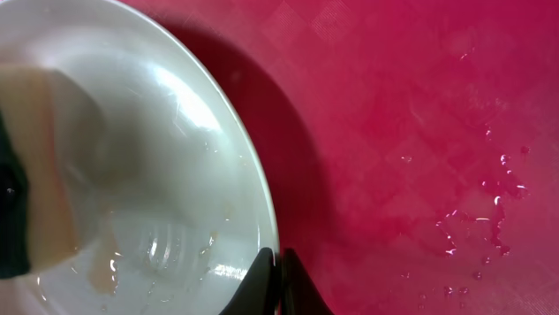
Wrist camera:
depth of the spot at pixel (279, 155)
106 mm

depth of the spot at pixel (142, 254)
126 mm

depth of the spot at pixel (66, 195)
133 mm

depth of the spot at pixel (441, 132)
91 mm

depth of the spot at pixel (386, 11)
90 mm

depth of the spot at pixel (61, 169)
132 mm

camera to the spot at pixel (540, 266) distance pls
89 mm

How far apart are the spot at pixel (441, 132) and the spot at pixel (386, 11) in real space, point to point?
42 mm

